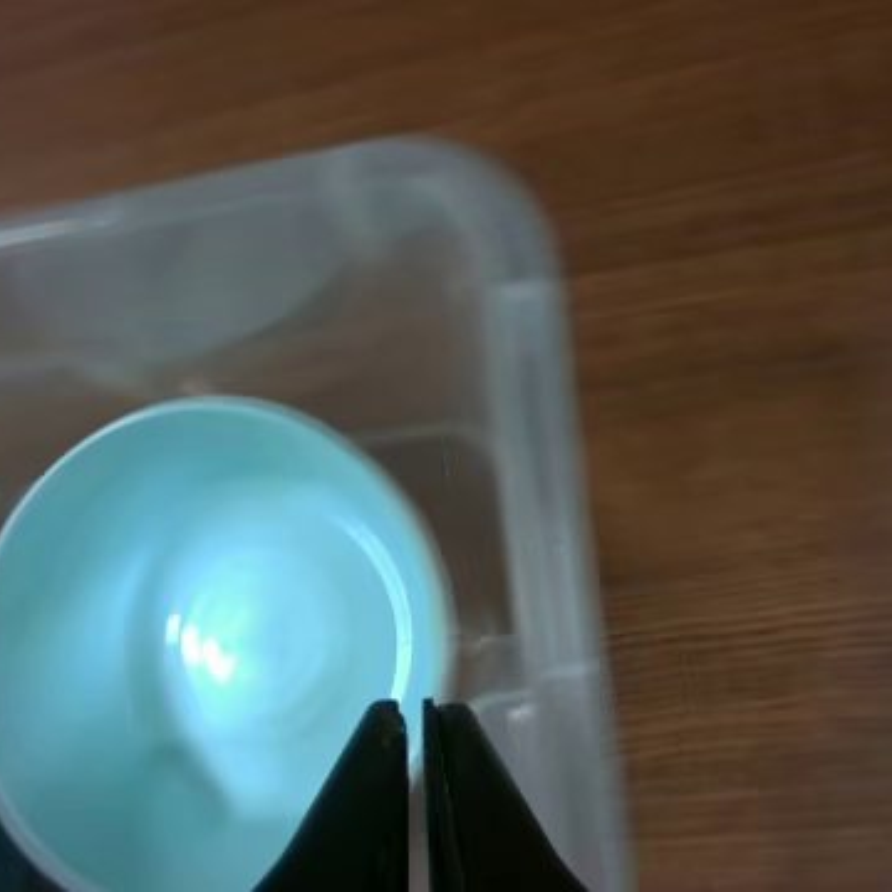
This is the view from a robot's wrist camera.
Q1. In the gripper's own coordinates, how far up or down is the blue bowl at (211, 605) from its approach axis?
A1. Down by 0.070 m.

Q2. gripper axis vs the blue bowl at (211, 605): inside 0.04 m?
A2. No.

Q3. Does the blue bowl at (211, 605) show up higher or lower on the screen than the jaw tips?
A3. Higher.

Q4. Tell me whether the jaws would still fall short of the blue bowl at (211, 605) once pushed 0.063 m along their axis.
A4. Yes.

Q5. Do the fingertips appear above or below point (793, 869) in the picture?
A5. Above.

